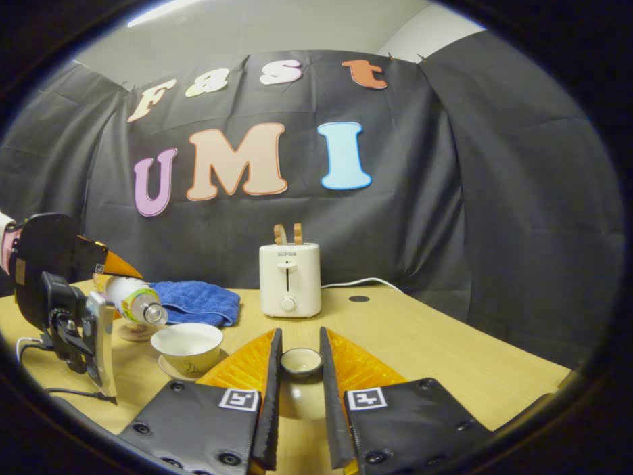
Between the spot at (368, 122) and the blue towel at (197, 303), the more distant from the lens is the spot at (368, 122).
Measured in 3D, the distance from the wooden table at (444, 346) to the blue towel at (197, 303) is 20 in.
Measured from the camera, the teacup lid at (300, 363) is 4 in away.
Between the wooden table at (444, 346) and the white toaster at (289, 278), the object deeper in the scene is the white toaster.
The 3D distance between the white toaster at (289, 278) and the spot at (240, 340) comes to 7 in.
The spot at (235, 340) appears at a camera distance of 13 in.
